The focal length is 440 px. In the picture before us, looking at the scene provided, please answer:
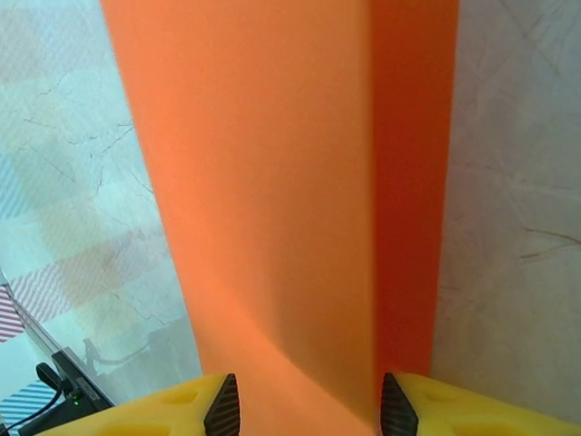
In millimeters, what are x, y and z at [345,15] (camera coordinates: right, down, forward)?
(8, -30, 64)

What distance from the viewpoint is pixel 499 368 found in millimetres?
81

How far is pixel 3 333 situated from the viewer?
64.9 cm

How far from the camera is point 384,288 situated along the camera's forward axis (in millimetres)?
82

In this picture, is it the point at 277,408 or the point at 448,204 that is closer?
the point at 448,204

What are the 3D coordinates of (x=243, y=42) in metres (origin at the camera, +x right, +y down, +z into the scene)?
(-0.009, -0.033, 0.084)

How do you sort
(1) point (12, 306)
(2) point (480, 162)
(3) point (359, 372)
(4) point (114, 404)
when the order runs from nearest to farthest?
(2) point (480, 162) < (3) point (359, 372) < (4) point (114, 404) < (1) point (12, 306)

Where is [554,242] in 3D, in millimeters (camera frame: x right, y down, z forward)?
(40, 4, 65)

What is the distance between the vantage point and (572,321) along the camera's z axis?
68mm

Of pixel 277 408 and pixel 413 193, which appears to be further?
pixel 277 408

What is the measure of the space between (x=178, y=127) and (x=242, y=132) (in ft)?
0.10

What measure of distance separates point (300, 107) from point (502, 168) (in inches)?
1.39

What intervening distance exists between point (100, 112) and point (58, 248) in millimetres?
171

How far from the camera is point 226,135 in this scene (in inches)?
3.94

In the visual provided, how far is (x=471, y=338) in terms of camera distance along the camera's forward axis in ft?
0.27

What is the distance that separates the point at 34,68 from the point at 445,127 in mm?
195

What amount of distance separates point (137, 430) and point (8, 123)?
26.1cm

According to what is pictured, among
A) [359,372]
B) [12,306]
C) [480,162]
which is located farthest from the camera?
[12,306]

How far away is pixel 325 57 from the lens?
7.0 centimetres

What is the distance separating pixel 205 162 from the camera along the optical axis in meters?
0.11

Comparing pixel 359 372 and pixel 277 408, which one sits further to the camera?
pixel 277 408

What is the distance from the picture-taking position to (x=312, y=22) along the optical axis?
0.07 metres

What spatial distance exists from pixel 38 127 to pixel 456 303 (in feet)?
0.74
